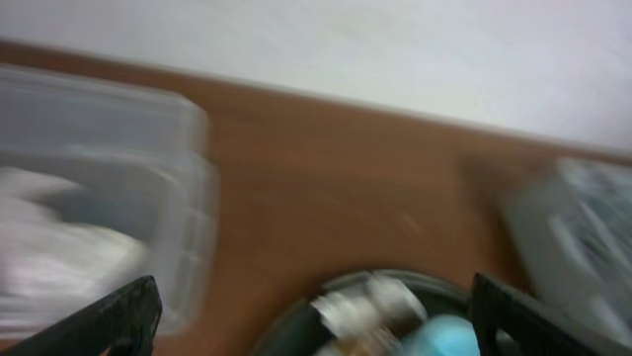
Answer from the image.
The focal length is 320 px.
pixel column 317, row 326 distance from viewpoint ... 12.3 inches.
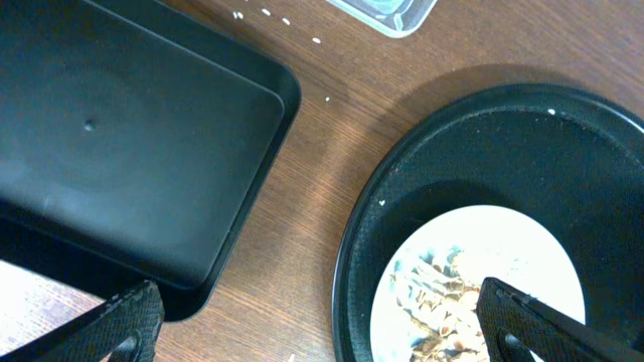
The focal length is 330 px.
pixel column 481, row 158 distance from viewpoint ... 11.3 inches.
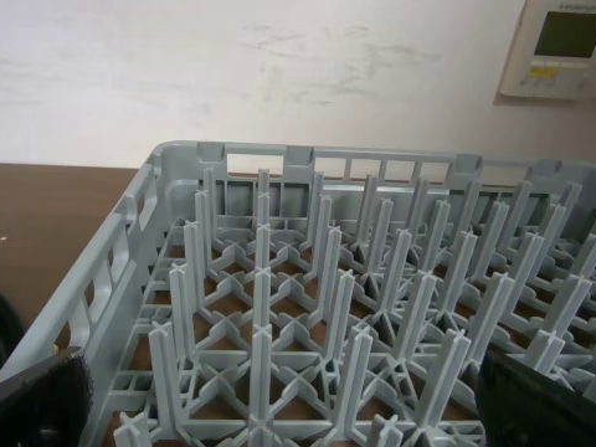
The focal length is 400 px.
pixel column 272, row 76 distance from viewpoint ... 21.7 inches.
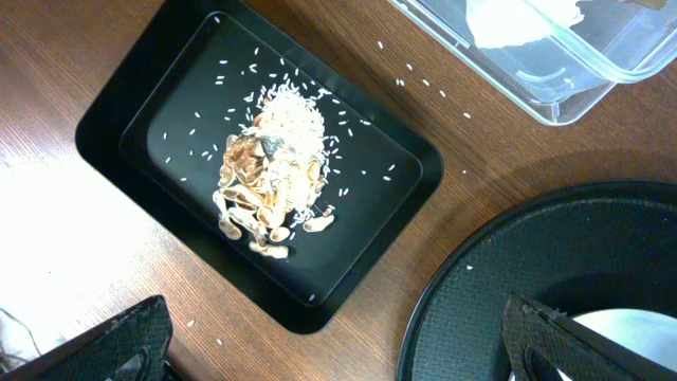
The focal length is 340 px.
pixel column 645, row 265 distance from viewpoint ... 11.2 inches.
